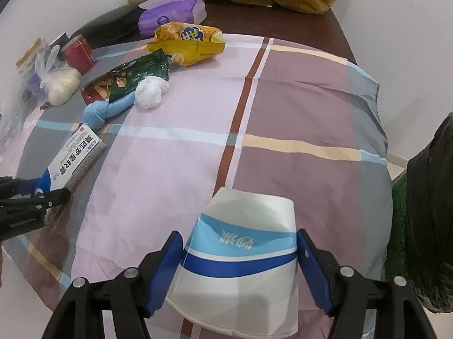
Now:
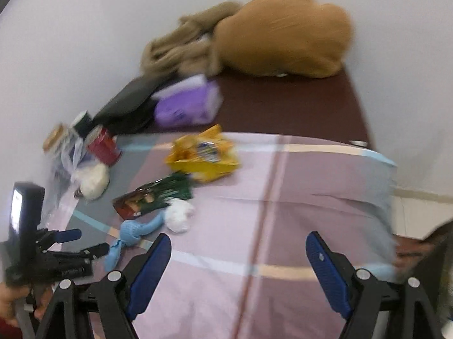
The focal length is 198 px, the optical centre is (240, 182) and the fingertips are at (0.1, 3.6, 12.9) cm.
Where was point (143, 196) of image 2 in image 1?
[115, 81]
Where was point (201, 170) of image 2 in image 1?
[181, 51]
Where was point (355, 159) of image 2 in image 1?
[339, 65]
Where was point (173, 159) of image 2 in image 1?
[154, 42]
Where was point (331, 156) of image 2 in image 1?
[315, 58]
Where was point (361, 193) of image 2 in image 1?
[347, 88]
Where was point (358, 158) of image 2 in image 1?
[342, 65]
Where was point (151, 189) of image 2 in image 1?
[124, 72]
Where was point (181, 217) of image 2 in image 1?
[153, 89]
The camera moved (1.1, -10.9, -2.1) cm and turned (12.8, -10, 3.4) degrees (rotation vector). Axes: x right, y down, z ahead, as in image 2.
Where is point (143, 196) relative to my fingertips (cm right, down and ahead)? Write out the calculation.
Match in image 1: (115, 81)
Lens distortion: too large to triangulate
Depth by eye: about 29.9 cm
Right of the camera: about -16.2 cm
Down from the camera: about 2.3 cm
From the fingertips = (right, down, depth) - fingertips = (-16.2, 2.3, 29.9) - (0.1, 3.6, 12.9) = (-16.3, -1.3, 17.0) cm
Between the fingers? no
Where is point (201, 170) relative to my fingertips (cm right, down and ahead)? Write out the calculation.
Match in image 1: (181, 51)
Lens distortion: too large to triangulate
Depth by eye: about 29.5 cm
Right of the camera: about -6.0 cm
Down from the camera: about -1.9 cm
From the fingertips = (right, down, depth) - fingertips = (-6.0, -1.9, 29.5) - (0.1, 3.6, 12.9) = (-6.1, -5.5, 16.6) cm
Between the fingers? no
